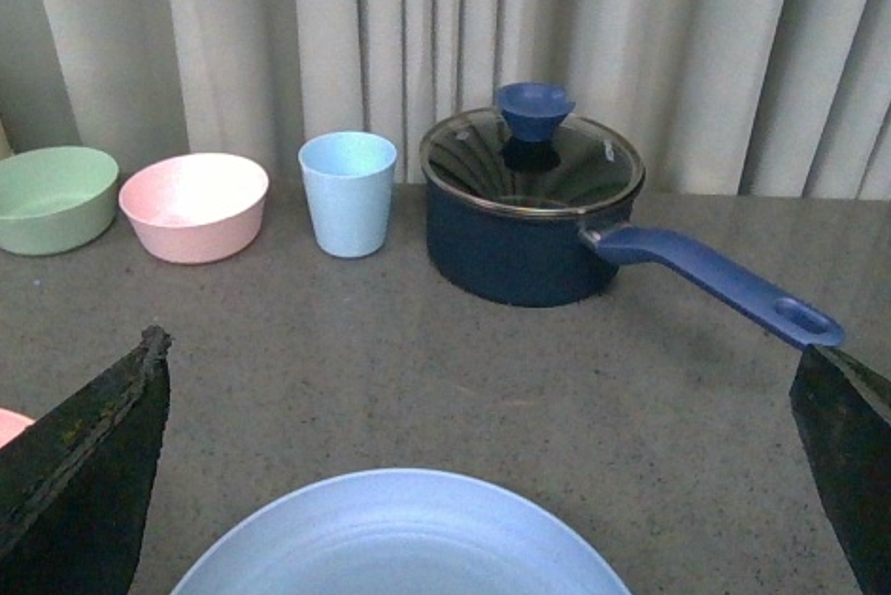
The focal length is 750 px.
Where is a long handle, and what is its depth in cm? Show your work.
Location: (625, 244)
Opposite edges: (607, 230), (843, 337)
Size in the image = sqrt((843 - 607)^2 + (337 - 230)^2) = 259 px
Actual size ≈ 15.7 cm
Distance = focal length * actual size / size in the image = 750 * 15.7 / 259 = 45.5 cm
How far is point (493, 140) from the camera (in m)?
0.59
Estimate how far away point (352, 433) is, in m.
0.45
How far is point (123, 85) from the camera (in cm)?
68.8
